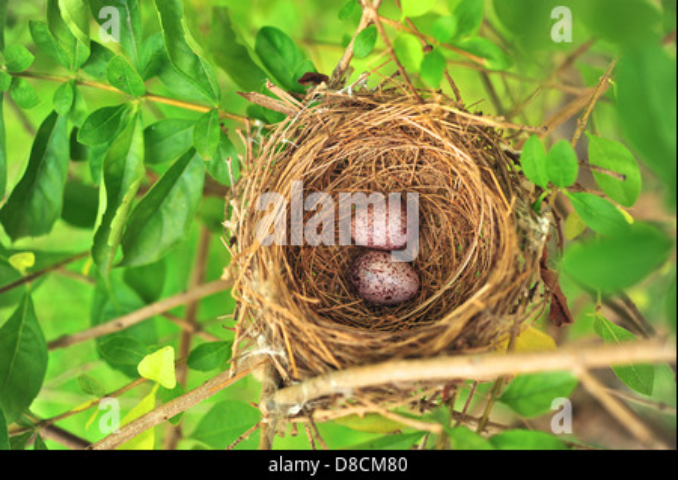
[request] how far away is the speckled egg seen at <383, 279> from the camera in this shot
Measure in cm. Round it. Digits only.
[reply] 24
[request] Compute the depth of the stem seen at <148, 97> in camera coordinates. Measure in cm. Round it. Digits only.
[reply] 22
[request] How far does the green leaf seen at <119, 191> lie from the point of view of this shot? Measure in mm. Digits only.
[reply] 213
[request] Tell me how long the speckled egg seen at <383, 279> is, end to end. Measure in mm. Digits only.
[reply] 23
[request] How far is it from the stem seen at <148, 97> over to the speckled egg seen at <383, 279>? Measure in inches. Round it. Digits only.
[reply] 4
